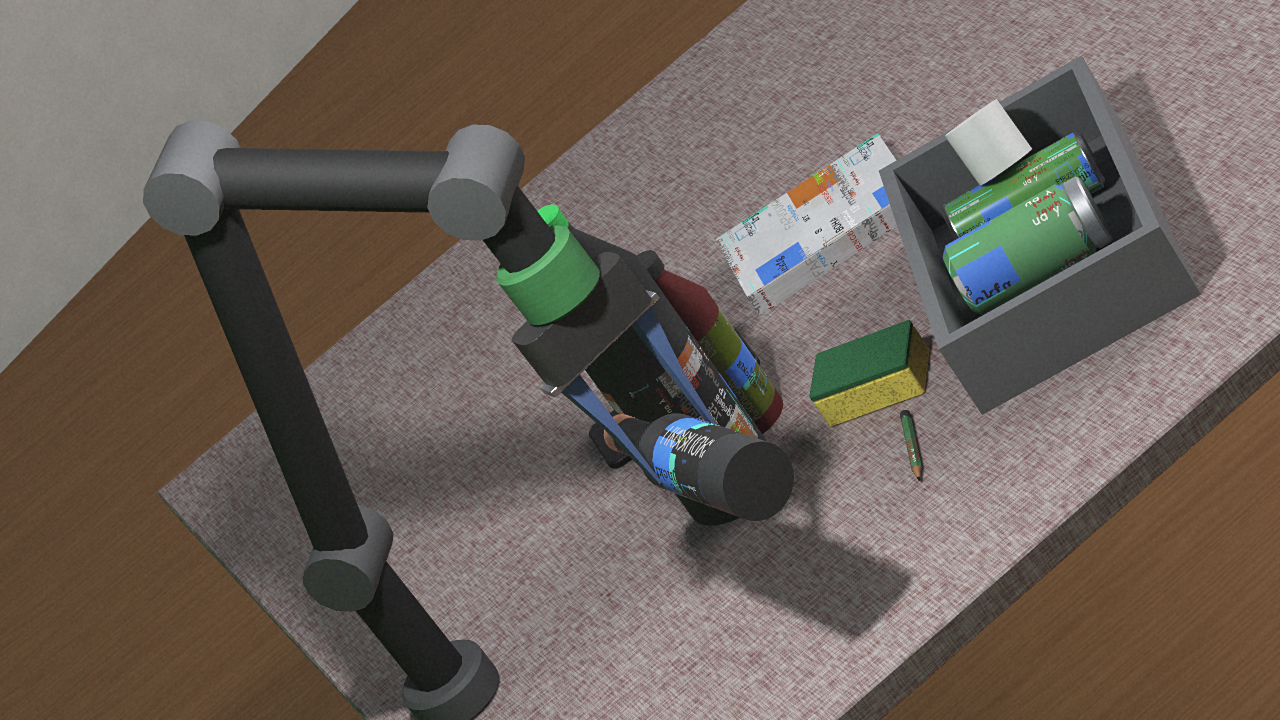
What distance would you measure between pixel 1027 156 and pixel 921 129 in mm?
192

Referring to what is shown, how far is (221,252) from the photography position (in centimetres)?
285.2

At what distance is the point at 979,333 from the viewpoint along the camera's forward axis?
9.920 feet

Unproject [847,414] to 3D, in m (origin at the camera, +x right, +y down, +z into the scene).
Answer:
(0.172, 0.045, 3.153)

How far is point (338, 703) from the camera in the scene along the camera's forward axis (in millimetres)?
4707

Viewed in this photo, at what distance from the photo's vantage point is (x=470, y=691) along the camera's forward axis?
311.5 centimetres

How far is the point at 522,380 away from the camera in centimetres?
349.5

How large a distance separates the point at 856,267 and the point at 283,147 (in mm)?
2774

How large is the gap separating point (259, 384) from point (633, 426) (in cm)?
29.5

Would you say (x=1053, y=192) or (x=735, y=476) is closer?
(x=735, y=476)

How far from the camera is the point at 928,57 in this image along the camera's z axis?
353.9 centimetres

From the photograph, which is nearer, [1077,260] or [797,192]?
[1077,260]

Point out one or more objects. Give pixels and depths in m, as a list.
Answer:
- bottle [711, 464]: 2.827 m
- jar [1026, 245]: 3.109 m

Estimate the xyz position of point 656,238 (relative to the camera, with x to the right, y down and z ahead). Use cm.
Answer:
(1.5, -11.4, 355.8)

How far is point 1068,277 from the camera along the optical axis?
3.005 meters

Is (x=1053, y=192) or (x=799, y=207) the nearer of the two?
(x=1053, y=192)

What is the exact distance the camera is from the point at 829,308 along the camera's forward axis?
10.846ft

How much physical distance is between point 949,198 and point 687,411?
35.9cm
